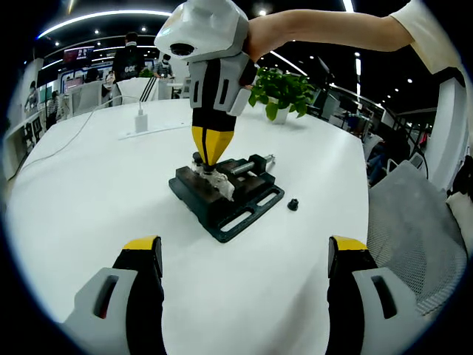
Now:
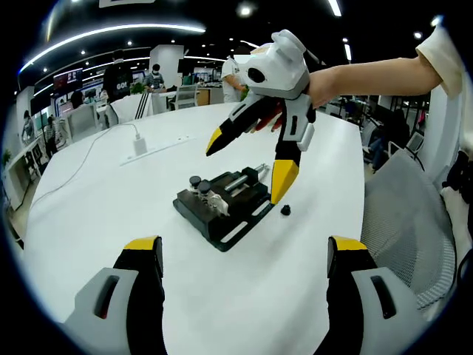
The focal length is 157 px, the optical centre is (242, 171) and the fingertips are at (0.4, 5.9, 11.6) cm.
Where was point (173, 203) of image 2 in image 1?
[169, 182]
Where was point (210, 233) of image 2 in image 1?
[209, 218]
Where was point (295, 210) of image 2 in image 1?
[302, 207]
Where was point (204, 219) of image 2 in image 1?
[204, 200]
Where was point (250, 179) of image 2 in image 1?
[256, 167]
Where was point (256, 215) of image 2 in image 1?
[262, 206]
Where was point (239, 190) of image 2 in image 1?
[243, 177]
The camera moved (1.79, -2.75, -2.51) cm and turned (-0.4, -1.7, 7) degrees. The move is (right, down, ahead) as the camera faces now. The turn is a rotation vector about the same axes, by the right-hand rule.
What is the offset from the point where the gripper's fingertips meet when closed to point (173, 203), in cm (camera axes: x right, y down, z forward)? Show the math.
In image 1: (169, 182)
Lens distortion: too large to triangulate
Depth ≈ 25.5 cm
Right of the camera ≈ -12.3 cm
Down from the camera ≈ 5.5 cm
From the fingertips = (right, down, depth) - fingertips = (-12.3, 5.5, 25.5) - (0.4, 5.9, 11.6) = (-12.7, -0.4, 13.9) cm
Between the fingers? no
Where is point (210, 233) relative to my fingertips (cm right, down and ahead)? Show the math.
In image 1: (209, 218)
Lens distortion: too large to triangulate
Depth ≈ 19.8 cm
Right of the camera ≈ -4.4 cm
Down from the camera ≈ 8.3 cm
From the fingertips = (right, down, depth) - fingertips = (-4.4, 8.3, 19.8) - (0.4, 5.9, 11.6) = (-4.8, 2.4, 8.2) cm
Between the fingers? no
